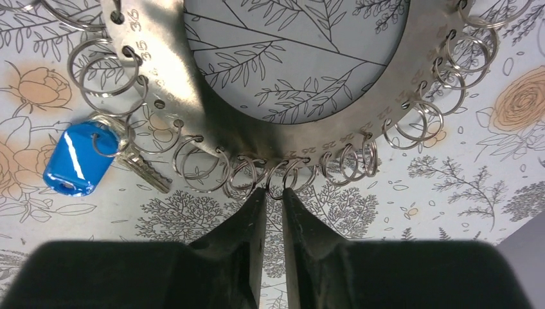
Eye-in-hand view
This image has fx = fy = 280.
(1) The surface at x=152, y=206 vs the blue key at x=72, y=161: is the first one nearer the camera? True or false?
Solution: False
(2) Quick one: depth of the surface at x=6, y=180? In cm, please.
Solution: 13.2
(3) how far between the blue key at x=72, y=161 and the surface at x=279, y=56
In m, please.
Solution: 0.103
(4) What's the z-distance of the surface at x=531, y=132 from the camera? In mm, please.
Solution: 166
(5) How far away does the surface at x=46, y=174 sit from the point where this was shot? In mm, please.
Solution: 127
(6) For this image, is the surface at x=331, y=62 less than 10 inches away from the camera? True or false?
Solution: True
